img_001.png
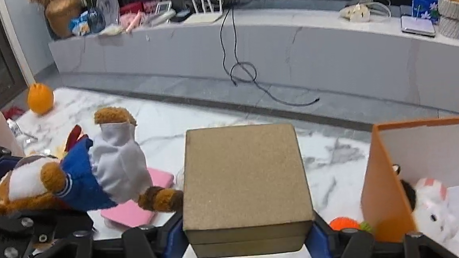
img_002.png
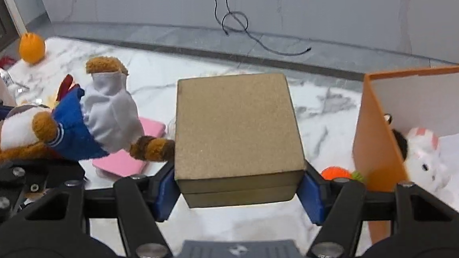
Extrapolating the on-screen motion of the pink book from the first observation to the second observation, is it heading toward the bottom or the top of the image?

the top

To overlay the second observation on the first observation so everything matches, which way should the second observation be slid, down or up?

down

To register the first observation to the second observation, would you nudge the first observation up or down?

up

